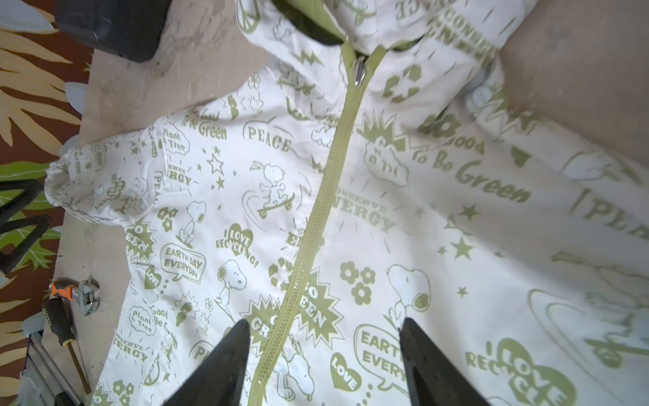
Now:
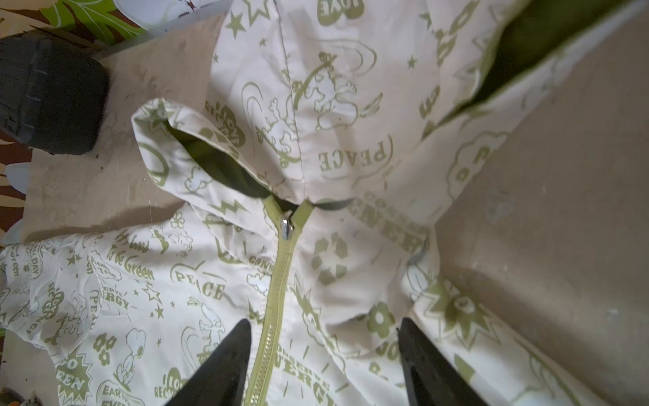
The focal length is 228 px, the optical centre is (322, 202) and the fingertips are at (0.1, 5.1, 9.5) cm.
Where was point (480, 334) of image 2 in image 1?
[538, 125]
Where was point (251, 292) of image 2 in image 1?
[315, 147]
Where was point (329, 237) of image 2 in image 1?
[401, 73]
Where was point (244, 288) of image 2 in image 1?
[308, 144]
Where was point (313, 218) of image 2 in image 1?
[386, 60]
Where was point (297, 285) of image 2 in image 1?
[365, 120]
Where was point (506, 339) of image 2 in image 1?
[561, 127]
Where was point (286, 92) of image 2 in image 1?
out of view
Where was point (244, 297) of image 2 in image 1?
[307, 152]
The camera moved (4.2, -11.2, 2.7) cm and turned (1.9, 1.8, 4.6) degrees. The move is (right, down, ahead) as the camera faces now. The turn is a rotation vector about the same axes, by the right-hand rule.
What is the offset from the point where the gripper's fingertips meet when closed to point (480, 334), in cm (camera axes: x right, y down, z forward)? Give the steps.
In image 1: (538, 125)
Lens distortion: small
Without the rotation = (538, 125) rotated by (-1.9, -1.8, -4.6) degrees = (516, 119)
Parallax in y = 119 - 334 = -215 px
Pixels from centre = 119 - 202 = -83 px
Depth = (focal length · move down - pixels from centre · move ahead) / parallax = (228 · (-11.2) - (-83) · 2.7) / (-215) = (-2553.6 - (-224.1)) / (-215) = -2329.5 / (-215) = 10.8 cm
Right of the camera ≈ 7.5 cm
Down from the camera ≈ 5.9 cm
From the fingertips = (right, down, depth) - fingertips = (7.5, 5.9, 10.8) - (0.1, 5.1, 9.5) = (7.4, 0.8, 1.3) cm
Between the fingers? no
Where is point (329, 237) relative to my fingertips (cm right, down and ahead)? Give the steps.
In image 1: (401, 73)
Lens distortion: small
Without the rotation = (401, 73) rotated by (-1.9, -1.8, -4.6) degrees = (382, 79)
Parallax in y = 79 - 237 = -158 px
Pixels from centre = 79 - 202 = -123 px
Depth = (focal length · move down - pixels from centre · move ahead) / parallax = (228 · (-11.2) - (-123) · 2.7) / (-158) = (-2553.6 - (-332.1)) / (-158) = -2221.5 / (-158) = 14.1 cm
Right of the camera ≈ 0.4 cm
Down from the camera ≈ 2.0 cm
From the fingertips = (right, down, depth) - fingertips = (0.4, 2.0, 14.1) - (0.1, 5.1, 9.5) = (0.3, -3.1, 4.6) cm
Between the fingers? no
